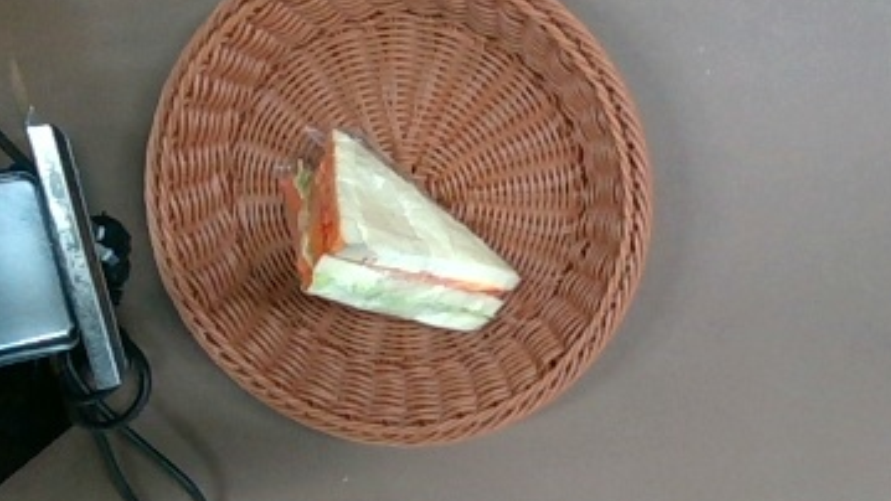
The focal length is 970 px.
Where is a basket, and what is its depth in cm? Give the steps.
Location: (423, 50)
Edges: (147, 192), (649, 192)
Span in pixels = 649 - 147 = 502 px
True span ≈ 28.7 cm
Depth = focal length · true span / span in pixels = 970 · 28.7 / 502 = 55.5 cm
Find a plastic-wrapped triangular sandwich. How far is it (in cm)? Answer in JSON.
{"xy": [380, 249], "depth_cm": 49.8}
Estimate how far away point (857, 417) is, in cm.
65.0
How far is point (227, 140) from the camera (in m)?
0.579
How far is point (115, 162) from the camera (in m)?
0.601
